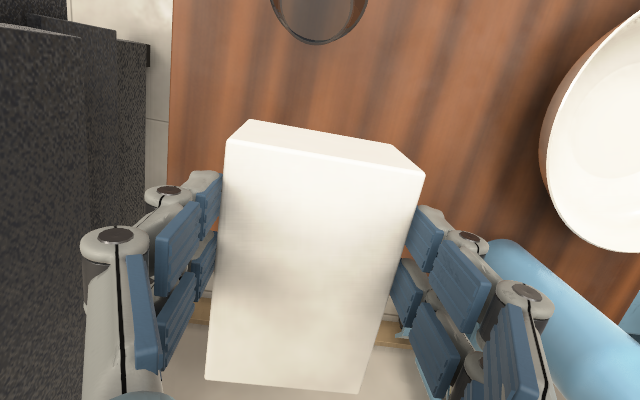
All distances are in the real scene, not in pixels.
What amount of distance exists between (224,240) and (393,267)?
78 millimetres

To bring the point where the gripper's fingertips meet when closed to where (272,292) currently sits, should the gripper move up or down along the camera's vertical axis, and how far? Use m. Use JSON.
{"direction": "down", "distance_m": 0.022}

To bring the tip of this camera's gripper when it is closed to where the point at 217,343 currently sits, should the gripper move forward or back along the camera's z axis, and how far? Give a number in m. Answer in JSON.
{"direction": "forward", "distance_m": 0.024}

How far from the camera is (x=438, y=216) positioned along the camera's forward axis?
146 millimetres

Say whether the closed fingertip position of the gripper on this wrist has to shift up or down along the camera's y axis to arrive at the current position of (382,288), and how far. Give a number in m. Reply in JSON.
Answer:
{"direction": "down", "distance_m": 0.020}

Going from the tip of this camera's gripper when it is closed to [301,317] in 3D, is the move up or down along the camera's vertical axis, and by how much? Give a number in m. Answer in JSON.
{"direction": "down", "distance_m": 0.036}

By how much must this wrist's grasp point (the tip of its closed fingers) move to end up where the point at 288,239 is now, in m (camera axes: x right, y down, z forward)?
(-0.011, -0.005, 0.006)

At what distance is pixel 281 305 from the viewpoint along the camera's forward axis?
0.165 metres

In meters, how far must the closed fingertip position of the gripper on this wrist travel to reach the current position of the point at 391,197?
0.041

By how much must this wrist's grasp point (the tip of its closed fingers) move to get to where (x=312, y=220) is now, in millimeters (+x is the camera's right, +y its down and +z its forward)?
(0, -13, 3)

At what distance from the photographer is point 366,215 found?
15.0 cm

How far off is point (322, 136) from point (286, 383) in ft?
0.436

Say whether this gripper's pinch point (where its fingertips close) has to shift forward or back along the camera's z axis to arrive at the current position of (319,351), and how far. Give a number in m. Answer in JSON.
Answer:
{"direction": "forward", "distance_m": 0.029}

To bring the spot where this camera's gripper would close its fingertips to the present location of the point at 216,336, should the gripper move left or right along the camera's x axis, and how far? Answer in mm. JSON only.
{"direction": "left", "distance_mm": 48}

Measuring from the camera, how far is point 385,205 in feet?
0.489

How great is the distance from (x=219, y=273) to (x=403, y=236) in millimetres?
86

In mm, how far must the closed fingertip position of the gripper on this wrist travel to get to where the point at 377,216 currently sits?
32

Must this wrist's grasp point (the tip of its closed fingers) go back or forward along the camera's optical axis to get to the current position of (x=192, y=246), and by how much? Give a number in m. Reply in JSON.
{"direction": "back", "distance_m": 0.033}

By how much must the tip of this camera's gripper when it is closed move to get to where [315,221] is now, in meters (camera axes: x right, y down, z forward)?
(0.001, -0.013, 0.003)

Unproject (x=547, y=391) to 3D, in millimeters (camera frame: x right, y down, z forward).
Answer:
(44, 37, 67)
